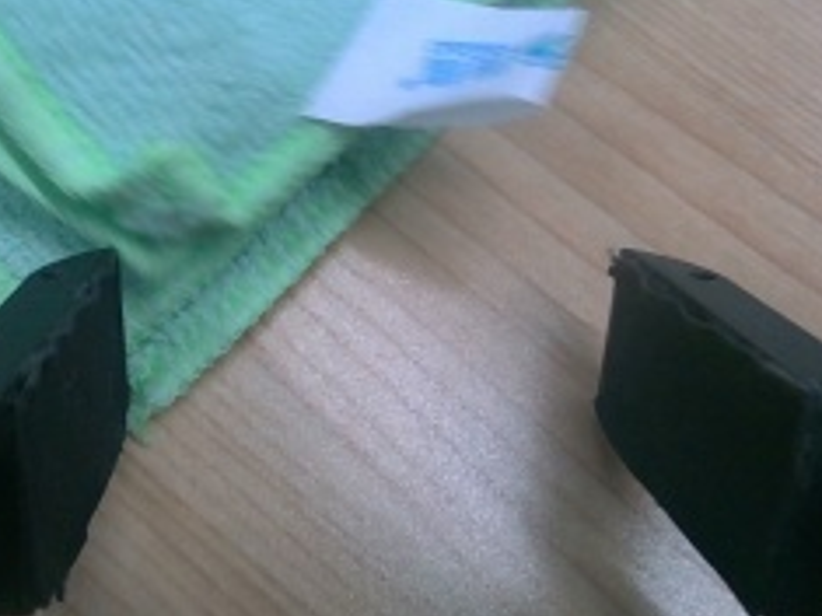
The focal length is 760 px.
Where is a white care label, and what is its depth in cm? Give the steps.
Pixel: (445, 64)
Opposite edges: (434, 128), (454, 0)
Span in the image = sqrt((454 - 434)**2 + (128 - 0)**2) = 130 px
Real span ~ 1.7 cm
Depth = focal length * real span / span in the image = 760 * 1.7 / 130 = 9.9 cm
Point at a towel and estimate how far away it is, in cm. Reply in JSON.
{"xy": [40, 22], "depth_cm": 10.6}
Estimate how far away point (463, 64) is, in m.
0.095
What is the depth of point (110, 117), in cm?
10.0
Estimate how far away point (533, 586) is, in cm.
9.6
